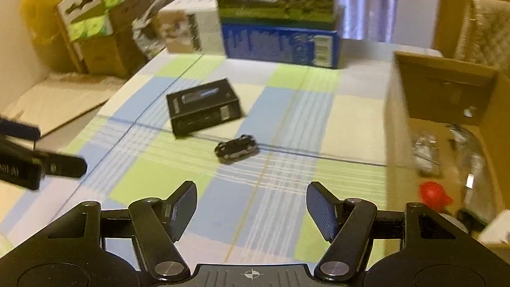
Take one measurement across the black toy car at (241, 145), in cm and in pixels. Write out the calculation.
Actual size ≈ 6.6 cm
Edge pixels: (216, 155), (256, 141)
Size in the image = √((256 − 216)² + (155 − 141)²) = 42 px
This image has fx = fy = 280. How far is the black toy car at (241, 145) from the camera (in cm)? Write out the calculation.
Distance = focal length × actual size ÷ size in the image = 280 × 6.6 ÷ 42 = 44.0 cm
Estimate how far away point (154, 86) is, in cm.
64.5
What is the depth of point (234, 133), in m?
0.493
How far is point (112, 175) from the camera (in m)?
0.435
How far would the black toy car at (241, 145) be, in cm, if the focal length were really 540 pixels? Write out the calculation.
Distance = focal length × actual size ÷ size in the image = 540 × 6.6 ÷ 42 = 84.9 cm
